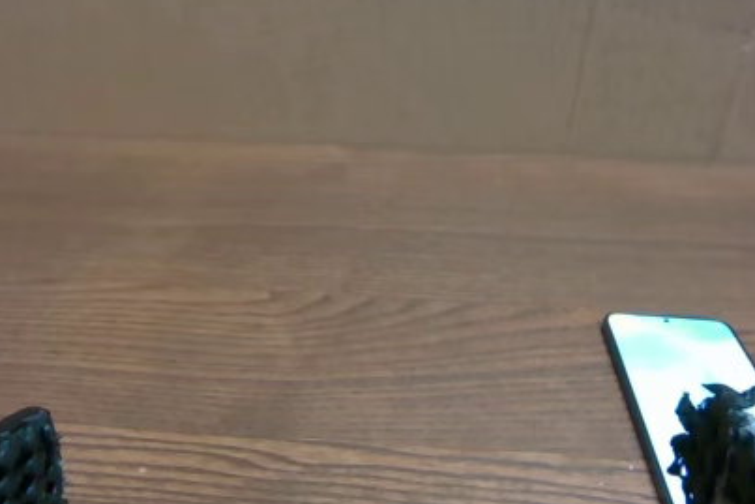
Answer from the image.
The left/right gap between the gripper fingers and the phone at column 675, row 353 measures 7.2 inches right.
In the gripper's forward direction, the gap from the tips to the phone at column 675, row 353 measures 8.2 inches.
